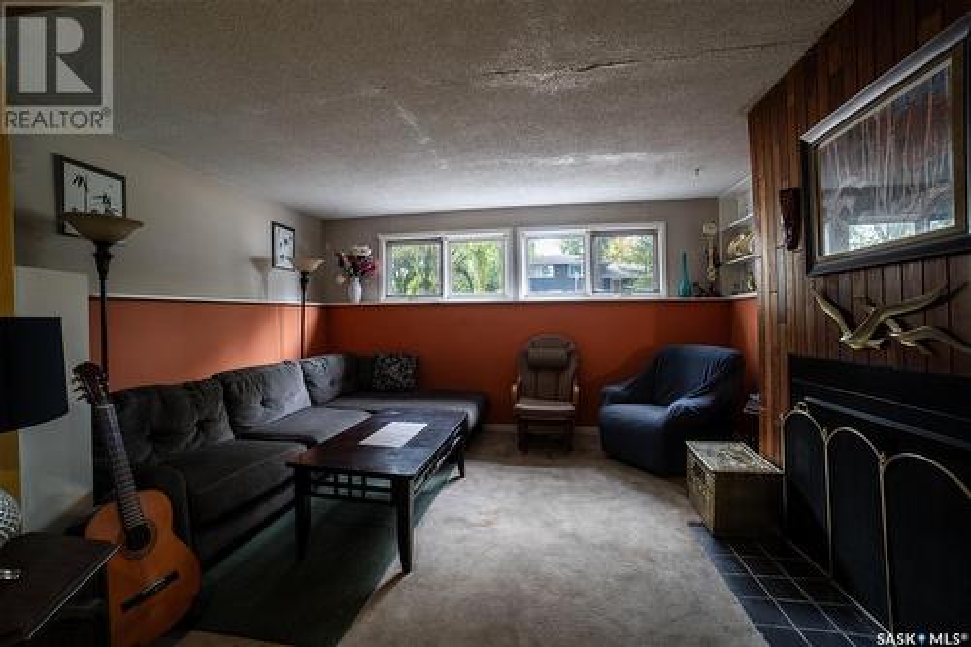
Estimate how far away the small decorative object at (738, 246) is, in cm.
342.0
